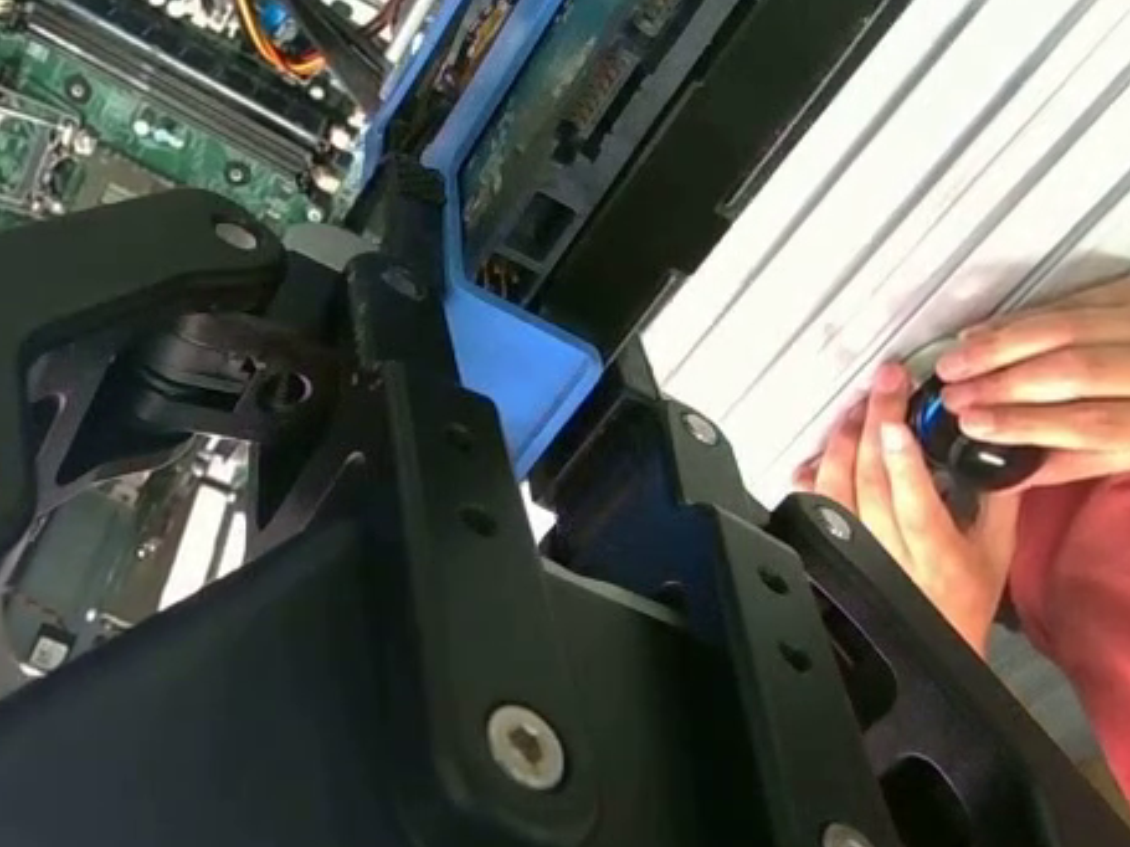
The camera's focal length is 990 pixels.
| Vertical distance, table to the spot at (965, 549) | 0.062 m |
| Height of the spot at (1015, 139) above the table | 0.000 m |
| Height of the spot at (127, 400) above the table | 0.340 m |
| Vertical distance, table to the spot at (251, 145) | 0.018 m |
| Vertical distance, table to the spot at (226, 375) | 0.337 m |
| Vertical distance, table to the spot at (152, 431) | 0.340 m |
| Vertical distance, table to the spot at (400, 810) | 0.386 m |
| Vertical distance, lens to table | 0.424 m |
